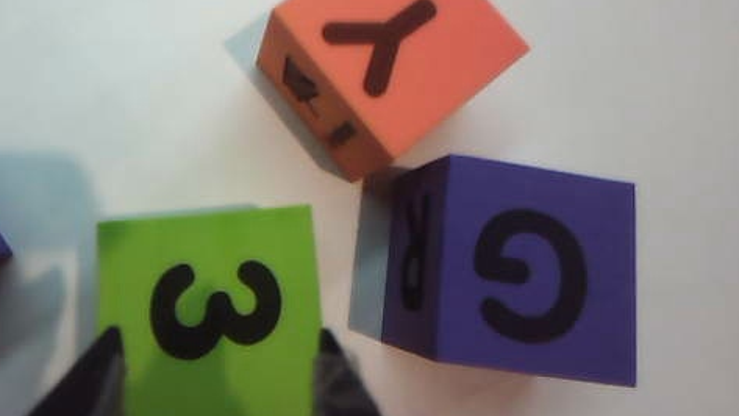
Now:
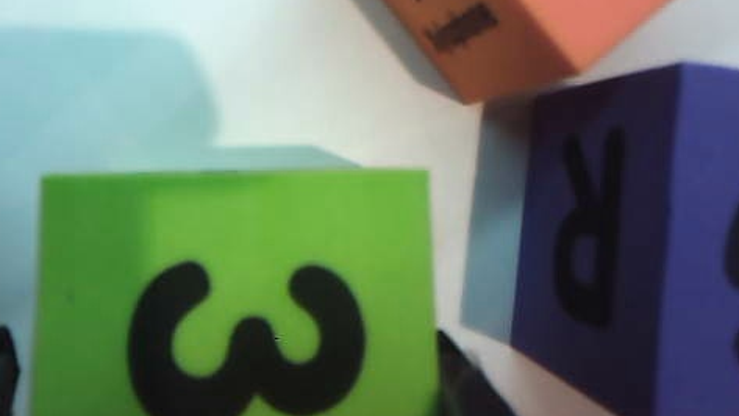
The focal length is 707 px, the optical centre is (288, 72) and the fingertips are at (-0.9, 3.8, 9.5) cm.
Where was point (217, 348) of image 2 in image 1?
[199, 310]
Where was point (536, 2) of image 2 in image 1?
[370, 121]
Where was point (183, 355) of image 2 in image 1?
[181, 315]
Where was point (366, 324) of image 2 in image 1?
[281, 291]
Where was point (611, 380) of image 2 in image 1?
[421, 337]
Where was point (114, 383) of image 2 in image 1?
[144, 334]
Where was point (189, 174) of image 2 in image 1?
[181, 216]
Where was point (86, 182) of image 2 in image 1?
[122, 223]
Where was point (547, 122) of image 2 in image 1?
[399, 195]
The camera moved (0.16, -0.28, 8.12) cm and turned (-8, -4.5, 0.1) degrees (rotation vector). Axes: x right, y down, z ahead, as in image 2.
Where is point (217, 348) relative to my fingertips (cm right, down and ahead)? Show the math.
In image 1: (199, 310)
Lens distortion: small
Without the rotation = (199, 310) rotated by (8, 4.5, -0.1) degrees = (258, 203)
Disparity in y = 203 − 348 = -145 px
Pixels from centre = 203 − 72 = 131 px
Depth = (focal length × move down − pixels from centre × move ahead) / disparity = (707 × (-0.28) − 131 × 8.12) / (-145) = (-197.96 − 1063.72) / (-145) = -1261.68 / (-145) = 8.7 cm
Right of the camera = (x − centre x) × depth / focal length = (217 − 288) × 8.7 / 707 = -0.9 cm
Down from the camera = (y − centre y) × depth / focal length = (348 − 72) × 8.7 / 707 = 3.4 cm
From the fingertips = (right, down, depth) − fingertips = (-0.9, 3.4, 8.7) − (-0.9, 3.8, 9.5) = (0.0, -0.4, -0.8) cm
Is that point where the fingertips would close? yes
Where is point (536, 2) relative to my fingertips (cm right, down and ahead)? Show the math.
In image 1: (370, 121)
Lens distortion: small
Without the rotation = (370, 121) rotated by (8, 4.5, -0.1) degrees = (427, 22)
Disparity in x = 427 − 536 = -109 px
Pixels from centre = 427 − 288 = 139 px
Depth = (focal length × move right − pixels from centre × move ahead) / disparity = (707 × 0.16 − 139 × 8.12) / (-109) = (113.12 − 1128.68) / (-109) = -1015.56 / (-109) = 9.3 cm
Right of the camera = (x − centre x) × depth / focal length = (536 − 288) × 9.3 / 707 = 3.3 cm
Down from the camera = (y − centre y) × depth / focal length = (2 − 72) × 9.3 / 707 = -0.9 cm
From the fingertips = (right, down, depth) − fingertips = (3.3, -0.9, 9.3) − (-0.9, 3.8, 9.5) = (4.2, -4.7, -0.2) cm
Is that point where the fingertips would close? no
